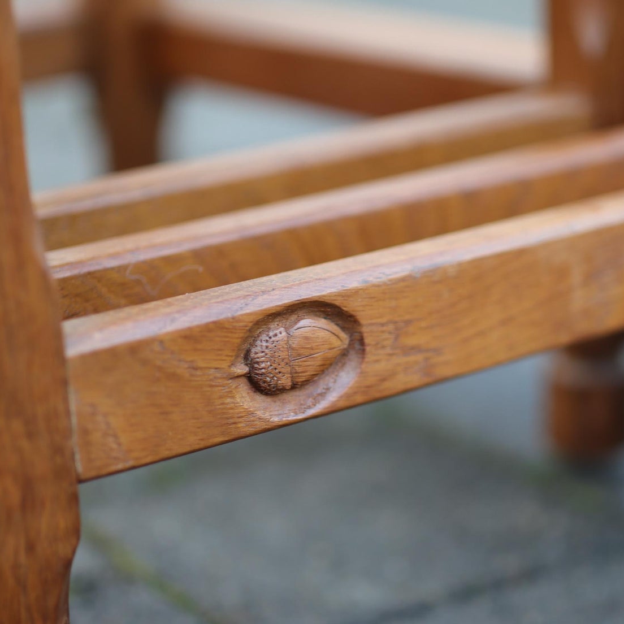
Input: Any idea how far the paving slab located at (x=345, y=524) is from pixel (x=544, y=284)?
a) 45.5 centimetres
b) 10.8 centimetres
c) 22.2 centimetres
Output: c
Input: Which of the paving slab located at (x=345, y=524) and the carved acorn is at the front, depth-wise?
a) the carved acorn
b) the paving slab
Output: a
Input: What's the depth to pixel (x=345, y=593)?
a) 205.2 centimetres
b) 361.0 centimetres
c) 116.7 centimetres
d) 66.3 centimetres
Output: d
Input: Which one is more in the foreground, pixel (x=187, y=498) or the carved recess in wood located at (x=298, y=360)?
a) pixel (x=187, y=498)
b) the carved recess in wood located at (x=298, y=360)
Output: b
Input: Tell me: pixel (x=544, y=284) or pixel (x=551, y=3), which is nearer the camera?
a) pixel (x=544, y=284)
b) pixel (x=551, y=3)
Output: a
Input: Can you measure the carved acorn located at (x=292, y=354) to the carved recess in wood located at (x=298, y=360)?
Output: 0.3 centimetres
